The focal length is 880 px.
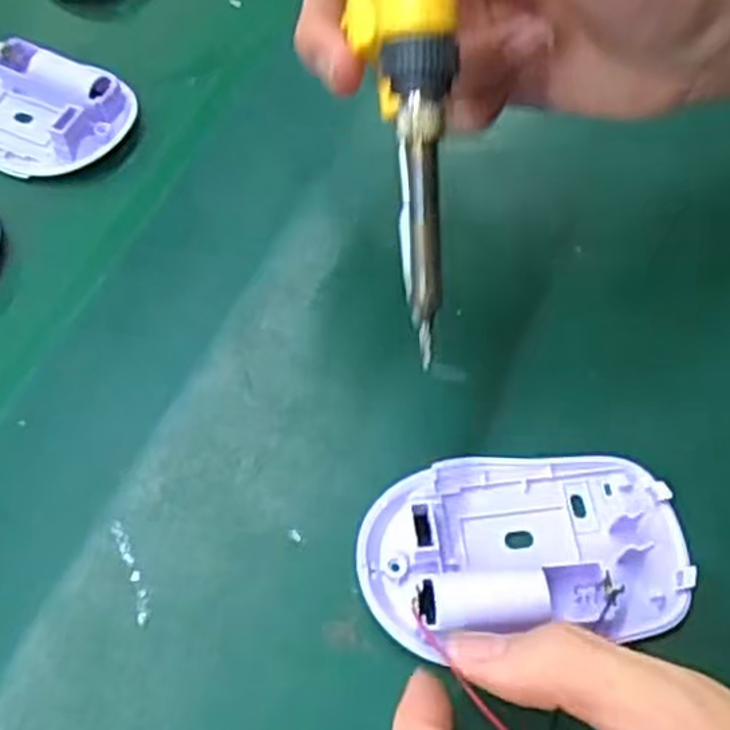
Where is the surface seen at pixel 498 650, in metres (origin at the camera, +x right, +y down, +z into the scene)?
(0.034, 0.072, 0.229)

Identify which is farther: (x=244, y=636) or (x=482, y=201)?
(x=482, y=201)

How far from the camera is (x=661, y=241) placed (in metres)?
0.337

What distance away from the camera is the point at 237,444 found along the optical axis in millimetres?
289

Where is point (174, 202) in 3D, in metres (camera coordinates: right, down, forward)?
(-0.074, -0.064, 0.340)

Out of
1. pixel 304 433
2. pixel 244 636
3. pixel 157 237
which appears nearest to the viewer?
pixel 244 636

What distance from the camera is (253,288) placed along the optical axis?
0.318 metres

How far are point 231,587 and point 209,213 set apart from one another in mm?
146

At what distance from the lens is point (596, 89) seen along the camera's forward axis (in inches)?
10.55

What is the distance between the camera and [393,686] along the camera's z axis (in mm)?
257

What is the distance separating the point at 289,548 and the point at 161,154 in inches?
6.79

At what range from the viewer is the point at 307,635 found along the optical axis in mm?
261

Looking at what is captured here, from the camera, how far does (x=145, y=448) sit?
28.7 cm

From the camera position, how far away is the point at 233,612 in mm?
262

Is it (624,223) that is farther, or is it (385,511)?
(624,223)

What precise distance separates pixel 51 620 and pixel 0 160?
0.618 ft

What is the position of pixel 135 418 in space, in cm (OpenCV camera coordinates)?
(-7.5, 1.7, 29.1)

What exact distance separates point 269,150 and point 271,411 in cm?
12.1

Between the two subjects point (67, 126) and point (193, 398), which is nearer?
point (193, 398)

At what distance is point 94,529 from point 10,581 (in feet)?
0.090

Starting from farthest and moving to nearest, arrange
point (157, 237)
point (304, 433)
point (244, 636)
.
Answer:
point (157, 237), point (304, 433), point (244, 636)

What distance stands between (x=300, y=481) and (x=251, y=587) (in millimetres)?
36

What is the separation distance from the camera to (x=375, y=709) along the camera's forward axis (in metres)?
0.254
